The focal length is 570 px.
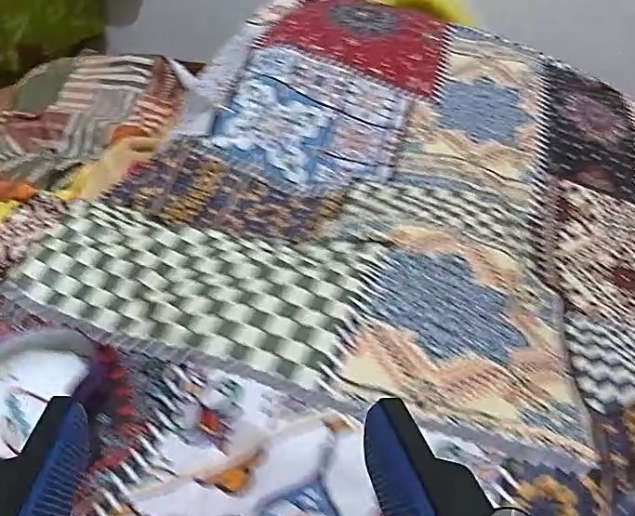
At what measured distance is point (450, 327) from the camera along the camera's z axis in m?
0.390

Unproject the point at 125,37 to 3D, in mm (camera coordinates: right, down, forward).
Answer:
(-623, -751, 1761)

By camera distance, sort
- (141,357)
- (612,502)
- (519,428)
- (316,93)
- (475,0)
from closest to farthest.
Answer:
1. (612,502)
2. (519,428)
3. (141,357)
4. (316,93)
5. (475,0)

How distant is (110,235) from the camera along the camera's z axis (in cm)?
42.6

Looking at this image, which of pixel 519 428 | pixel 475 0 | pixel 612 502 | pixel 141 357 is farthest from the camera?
pixel 475 0

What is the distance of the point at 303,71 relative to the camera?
0.690 metres

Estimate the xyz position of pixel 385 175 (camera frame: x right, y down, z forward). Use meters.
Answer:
(0.076, -0.091, 0.631)

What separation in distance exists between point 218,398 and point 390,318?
128 millimetres

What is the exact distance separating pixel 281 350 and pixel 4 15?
1.443 meters

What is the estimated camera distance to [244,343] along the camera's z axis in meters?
0.343

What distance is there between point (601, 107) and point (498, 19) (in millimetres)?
772

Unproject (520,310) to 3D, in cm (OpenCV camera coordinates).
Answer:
(16.8, 4.2, 45.2)

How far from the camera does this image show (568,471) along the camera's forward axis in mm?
290

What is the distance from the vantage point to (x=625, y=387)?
1.209 feet

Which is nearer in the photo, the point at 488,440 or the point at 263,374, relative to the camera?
the point at 488,440

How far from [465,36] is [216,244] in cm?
55.7

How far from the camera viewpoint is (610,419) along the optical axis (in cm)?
34.7

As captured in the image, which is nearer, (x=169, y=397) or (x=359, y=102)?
(x=169, y=397)

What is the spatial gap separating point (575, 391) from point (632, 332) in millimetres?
147

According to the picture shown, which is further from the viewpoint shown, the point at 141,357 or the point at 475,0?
the point at 475,0

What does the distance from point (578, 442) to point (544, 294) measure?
207 millimetres

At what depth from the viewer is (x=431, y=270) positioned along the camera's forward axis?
0.446 meters

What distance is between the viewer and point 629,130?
678 millimetres
